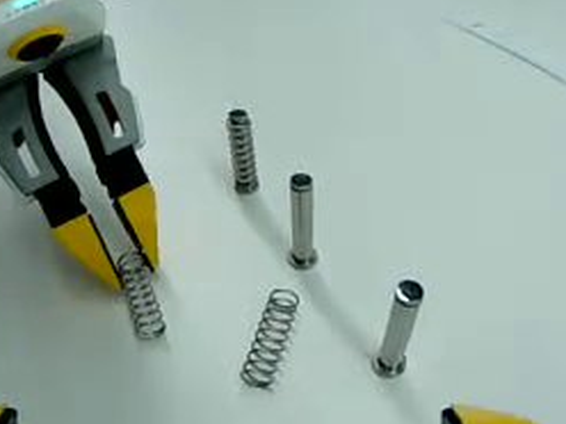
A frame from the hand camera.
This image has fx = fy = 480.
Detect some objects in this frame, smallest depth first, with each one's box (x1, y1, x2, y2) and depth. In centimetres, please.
silver metal pin: [374, 278, 424, 378], 20.6 cm
silver metal pin: [288, 173, 317, 271], 27.0 cm

